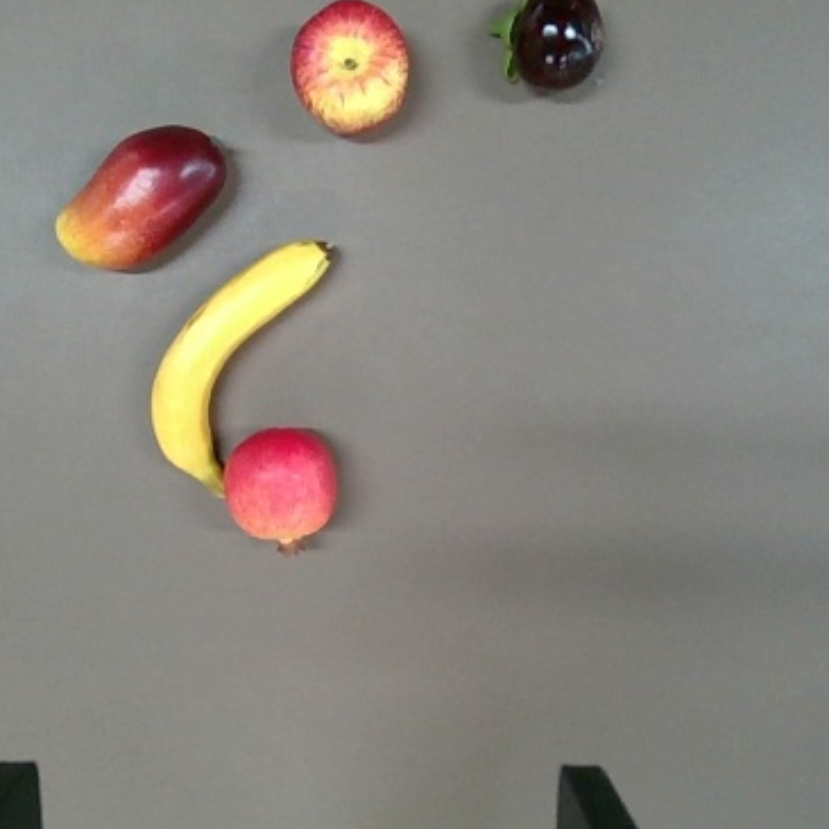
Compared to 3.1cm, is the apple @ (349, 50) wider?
Yes.
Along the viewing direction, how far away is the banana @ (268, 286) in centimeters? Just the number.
58.2
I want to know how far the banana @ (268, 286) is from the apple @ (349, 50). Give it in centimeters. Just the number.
15.2
